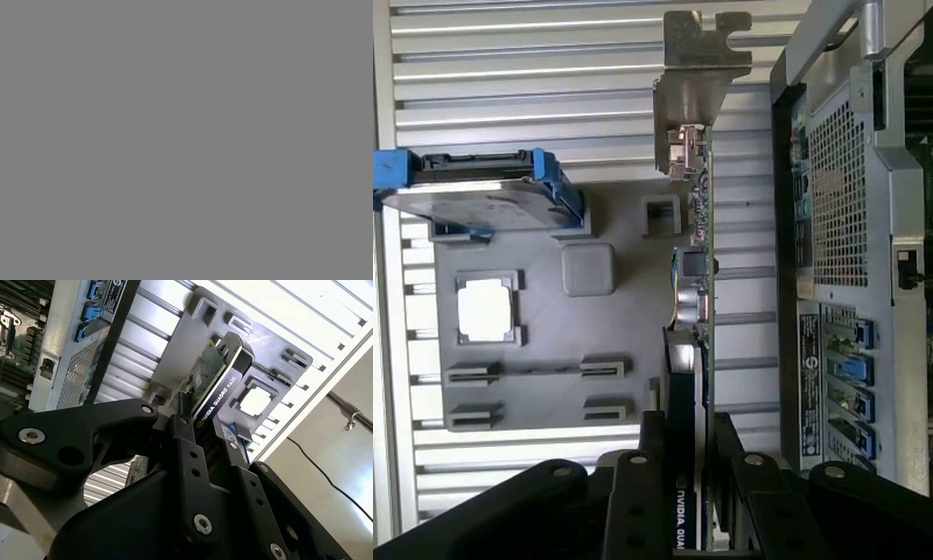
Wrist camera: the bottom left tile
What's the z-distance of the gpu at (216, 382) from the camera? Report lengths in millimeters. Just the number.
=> 129
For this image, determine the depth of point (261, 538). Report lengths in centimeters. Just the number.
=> 7
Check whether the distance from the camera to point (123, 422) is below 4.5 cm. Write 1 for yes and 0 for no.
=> 0
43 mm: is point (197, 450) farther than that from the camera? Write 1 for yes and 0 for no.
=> 1
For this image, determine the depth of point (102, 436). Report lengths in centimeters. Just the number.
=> 9
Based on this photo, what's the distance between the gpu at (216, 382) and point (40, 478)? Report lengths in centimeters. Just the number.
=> 10
